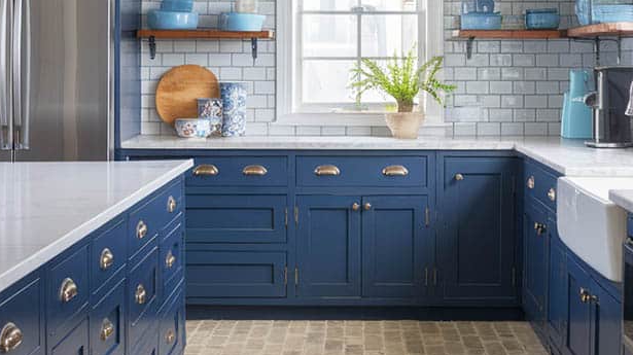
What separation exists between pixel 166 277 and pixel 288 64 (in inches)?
89.2

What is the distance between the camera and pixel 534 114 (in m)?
5.56

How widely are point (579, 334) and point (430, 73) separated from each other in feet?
7.54

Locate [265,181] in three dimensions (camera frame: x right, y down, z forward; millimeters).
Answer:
(-277, 20, 5012)

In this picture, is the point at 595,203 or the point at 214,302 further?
the point at 214,302

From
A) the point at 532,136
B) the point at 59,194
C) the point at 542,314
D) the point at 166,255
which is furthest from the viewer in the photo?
the point at 532,136

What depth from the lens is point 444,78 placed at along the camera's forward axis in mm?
5544

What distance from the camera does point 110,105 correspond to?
494 centimetres

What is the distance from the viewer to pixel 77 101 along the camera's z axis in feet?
16.2

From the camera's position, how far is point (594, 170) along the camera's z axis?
12.4 ft

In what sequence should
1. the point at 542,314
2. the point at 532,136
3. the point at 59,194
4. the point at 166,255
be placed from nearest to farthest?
the point at 59,194, the point at 166,255, the point at 542,314, the point at 532,136

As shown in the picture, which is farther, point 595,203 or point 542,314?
point 542,314

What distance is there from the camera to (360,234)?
503cm

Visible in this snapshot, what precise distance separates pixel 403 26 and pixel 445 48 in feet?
0.97

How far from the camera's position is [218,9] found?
218 inches

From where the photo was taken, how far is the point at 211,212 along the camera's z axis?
16.6ft

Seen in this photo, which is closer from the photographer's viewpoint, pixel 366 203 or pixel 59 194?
pixel 59 194

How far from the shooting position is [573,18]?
18.0ft

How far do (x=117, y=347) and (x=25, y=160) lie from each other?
2.35 m

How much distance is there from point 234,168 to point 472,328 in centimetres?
154

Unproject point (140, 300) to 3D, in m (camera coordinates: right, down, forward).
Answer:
(-0.59, 0.41, 3.17)

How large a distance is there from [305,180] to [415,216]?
0.63 meters

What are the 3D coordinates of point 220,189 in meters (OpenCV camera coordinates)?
(-0.52, 0.06, 5.03)
